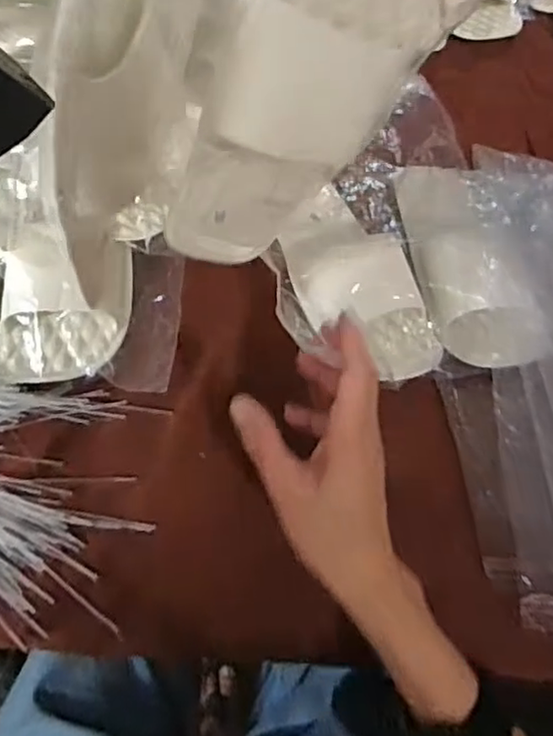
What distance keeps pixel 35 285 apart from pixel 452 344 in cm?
34.6

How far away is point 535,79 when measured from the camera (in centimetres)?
80.3

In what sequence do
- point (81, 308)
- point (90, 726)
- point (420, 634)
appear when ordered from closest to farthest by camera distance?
point (420, 634) < point (81, 308) < point (90, 726)

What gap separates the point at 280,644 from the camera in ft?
1.689

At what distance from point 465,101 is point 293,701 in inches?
26.56

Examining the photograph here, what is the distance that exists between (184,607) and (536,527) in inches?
9.40

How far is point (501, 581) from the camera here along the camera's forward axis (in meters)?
0.484

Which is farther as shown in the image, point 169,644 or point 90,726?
point 90,726

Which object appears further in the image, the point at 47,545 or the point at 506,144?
the point at 506,144

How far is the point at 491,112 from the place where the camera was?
30.67 inches

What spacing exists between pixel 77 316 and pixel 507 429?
0.340 meters

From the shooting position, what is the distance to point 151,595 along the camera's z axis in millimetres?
494

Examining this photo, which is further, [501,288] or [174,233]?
[501,288]

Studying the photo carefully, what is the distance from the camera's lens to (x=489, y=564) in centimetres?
49.2

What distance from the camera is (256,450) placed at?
0.411m

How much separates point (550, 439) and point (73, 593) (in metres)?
0.333

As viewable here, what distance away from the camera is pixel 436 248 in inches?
21.95

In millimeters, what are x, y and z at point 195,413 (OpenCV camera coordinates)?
(-63, 27, 520)

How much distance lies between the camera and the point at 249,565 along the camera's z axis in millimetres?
517

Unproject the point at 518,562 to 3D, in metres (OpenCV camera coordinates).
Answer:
(0.152, 0.111, 0.479)

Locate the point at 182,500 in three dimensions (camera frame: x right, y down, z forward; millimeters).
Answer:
(-69, 85, 509)

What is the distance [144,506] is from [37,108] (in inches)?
13.92

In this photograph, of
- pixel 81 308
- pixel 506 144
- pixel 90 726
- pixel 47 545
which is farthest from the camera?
pixel 506 144
